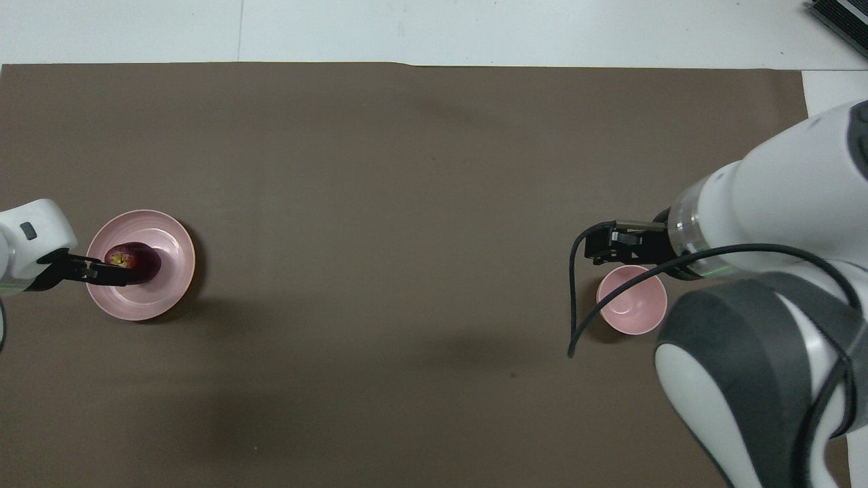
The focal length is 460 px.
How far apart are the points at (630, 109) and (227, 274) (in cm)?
84.2
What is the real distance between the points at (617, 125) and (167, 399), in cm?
98.5
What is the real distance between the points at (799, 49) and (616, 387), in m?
0.784
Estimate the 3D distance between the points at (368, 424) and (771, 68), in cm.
104.2
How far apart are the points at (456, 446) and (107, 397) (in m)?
0.624
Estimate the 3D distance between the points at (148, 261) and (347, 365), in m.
0.391
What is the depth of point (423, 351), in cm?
85.3
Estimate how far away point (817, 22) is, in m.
0.956
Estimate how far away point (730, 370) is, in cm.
25.0
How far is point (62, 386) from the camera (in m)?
0.828
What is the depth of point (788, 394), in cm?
23.9
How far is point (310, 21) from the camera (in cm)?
94.2
